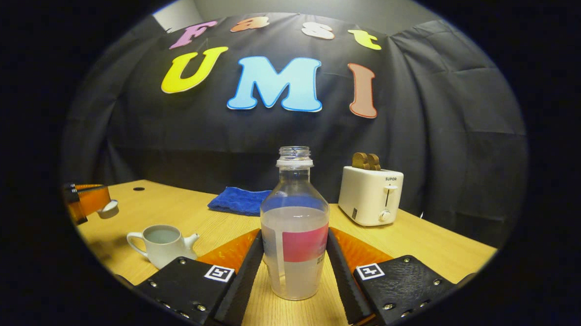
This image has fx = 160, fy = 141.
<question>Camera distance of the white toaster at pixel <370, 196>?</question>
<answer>It's roughly 32.7 centimeters from the lens.</answer>
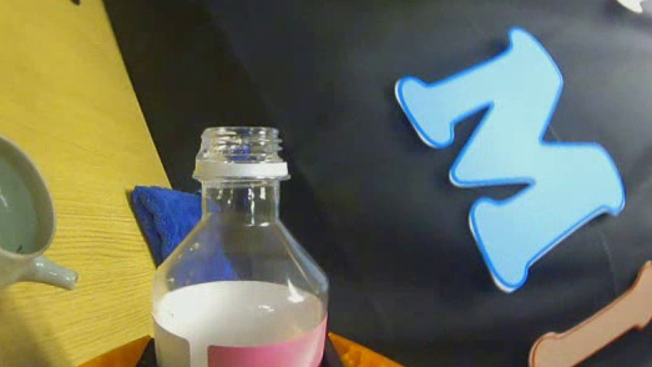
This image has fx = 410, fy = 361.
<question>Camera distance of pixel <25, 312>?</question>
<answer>It's roughly 17.0 centimeters from the lens.</answer>
